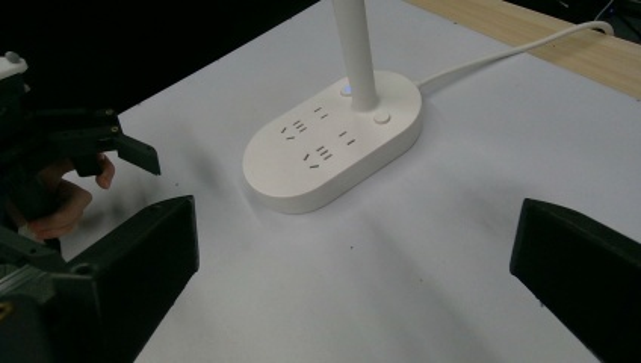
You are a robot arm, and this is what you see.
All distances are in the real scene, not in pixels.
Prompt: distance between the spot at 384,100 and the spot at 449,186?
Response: Best guess: 9.8 cm.

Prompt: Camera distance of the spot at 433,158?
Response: 29.1 cm.

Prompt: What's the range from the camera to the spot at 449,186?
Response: About 27.1 cm from the camera.

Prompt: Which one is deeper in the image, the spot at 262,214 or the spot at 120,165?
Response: It's the spot at 120,165.

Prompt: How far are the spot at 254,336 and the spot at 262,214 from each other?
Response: Close to 10.4 cm.

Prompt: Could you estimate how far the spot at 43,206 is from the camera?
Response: 27.7 cm from the camera.

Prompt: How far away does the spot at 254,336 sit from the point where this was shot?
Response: Close to 24.1 cm.

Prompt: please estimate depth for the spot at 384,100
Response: Depth: 30.4 cm.

